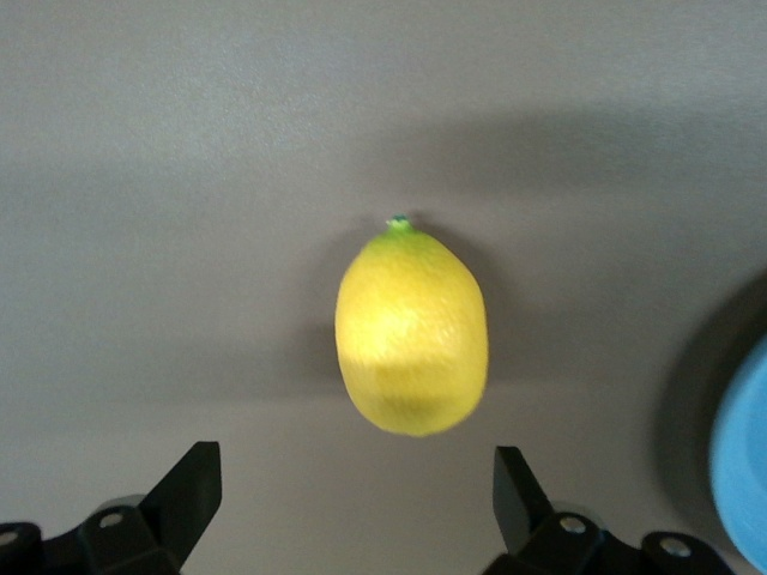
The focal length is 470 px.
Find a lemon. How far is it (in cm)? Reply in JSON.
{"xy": [411, 324], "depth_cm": 17.0}
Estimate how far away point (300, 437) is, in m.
0.256
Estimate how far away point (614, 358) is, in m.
0.230
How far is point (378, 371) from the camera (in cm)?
17.2
